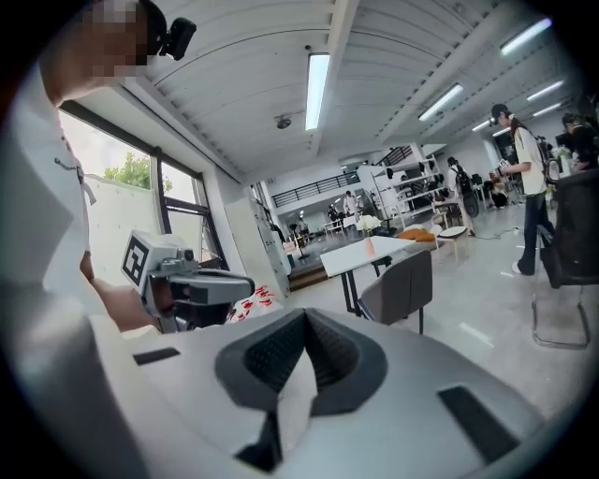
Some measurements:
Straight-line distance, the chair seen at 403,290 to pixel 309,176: 14.4 feet.
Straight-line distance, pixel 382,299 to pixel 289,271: 9.0 feet.
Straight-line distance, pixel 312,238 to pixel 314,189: 5.1 feet.
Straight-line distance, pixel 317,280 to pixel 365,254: 6.2 feet.
